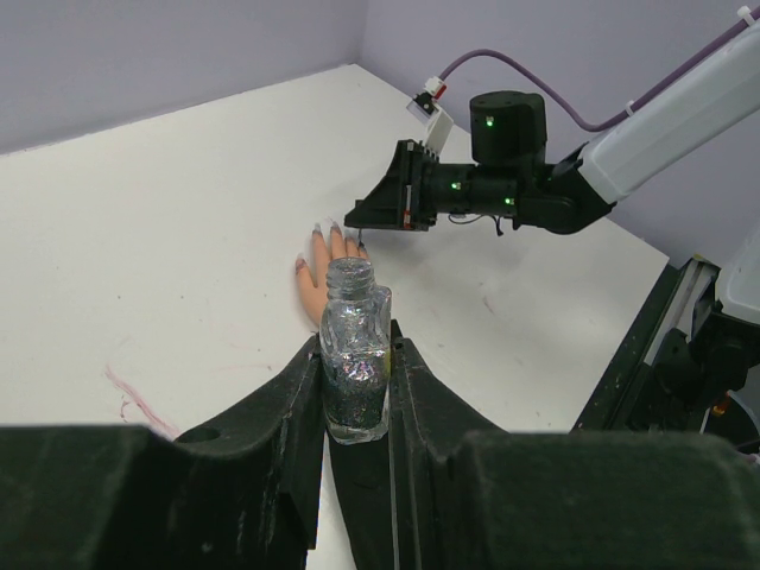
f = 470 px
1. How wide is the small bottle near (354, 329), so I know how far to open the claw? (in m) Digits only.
0.018
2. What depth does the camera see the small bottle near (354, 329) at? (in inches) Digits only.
4.7
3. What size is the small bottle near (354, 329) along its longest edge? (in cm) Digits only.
5.1
